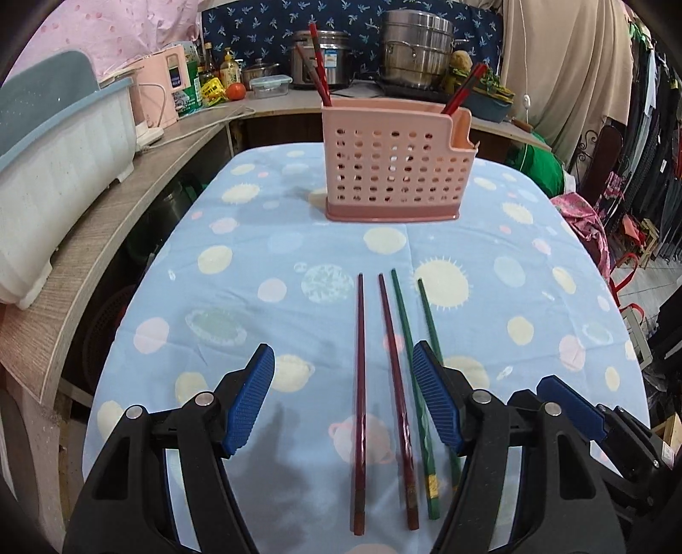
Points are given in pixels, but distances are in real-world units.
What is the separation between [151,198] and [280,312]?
26.6 cm

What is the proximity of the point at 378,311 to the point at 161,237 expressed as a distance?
56.9 cm

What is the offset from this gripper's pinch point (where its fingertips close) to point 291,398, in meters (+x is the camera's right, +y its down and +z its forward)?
(-0.040, 0.062, 0.059)

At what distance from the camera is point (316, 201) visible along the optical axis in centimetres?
36.1

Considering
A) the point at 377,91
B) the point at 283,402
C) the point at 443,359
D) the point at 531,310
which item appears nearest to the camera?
the point at 283,402

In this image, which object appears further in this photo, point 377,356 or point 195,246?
point 195,246

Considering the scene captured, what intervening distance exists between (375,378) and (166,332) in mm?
209

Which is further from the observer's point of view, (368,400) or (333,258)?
(333,258)

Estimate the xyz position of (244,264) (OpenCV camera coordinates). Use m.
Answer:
(-0.110, -0.014, 0.281)

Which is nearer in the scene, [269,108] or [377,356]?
[377,356]

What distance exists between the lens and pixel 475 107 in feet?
2.267

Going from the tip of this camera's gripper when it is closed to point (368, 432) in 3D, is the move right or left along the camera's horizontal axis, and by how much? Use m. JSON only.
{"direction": "right", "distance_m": 0.021}

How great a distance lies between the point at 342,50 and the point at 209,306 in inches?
39.50

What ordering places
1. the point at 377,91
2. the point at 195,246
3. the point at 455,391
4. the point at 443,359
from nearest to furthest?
the point at 455,391, the point at 443,359, the point at 195,246, the point at 377,91

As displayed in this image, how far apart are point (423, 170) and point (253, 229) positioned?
222 millimetres

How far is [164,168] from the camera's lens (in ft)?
1.083

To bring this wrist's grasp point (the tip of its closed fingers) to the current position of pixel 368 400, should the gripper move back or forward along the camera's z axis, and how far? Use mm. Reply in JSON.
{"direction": "forward", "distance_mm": 59}

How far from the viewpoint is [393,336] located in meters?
0.223

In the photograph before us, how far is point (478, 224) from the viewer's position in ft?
1.087

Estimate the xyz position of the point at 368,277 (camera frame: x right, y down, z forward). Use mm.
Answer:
(27, 1, 270)

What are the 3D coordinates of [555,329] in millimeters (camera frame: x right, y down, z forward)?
(240, 60, 219)

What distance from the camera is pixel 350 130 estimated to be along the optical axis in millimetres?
241

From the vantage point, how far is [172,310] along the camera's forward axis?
238 mm

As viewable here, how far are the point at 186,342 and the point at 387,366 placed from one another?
0.188m

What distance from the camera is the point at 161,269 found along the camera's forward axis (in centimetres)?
27.5

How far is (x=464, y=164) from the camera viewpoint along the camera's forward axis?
274 mm

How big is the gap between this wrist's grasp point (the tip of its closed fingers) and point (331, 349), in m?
0.092
